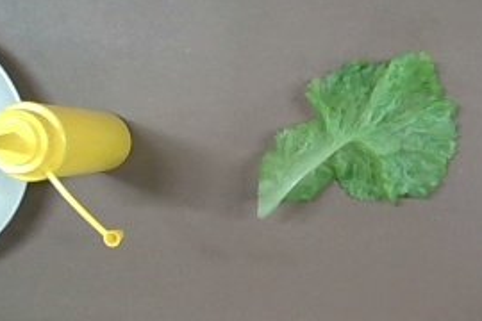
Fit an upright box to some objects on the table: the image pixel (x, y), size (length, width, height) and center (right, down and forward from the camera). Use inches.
green lettuce leaf: [381, 131]; [6.0, 4.3, 1.5]; [3.5, -0.9, 20.7] in

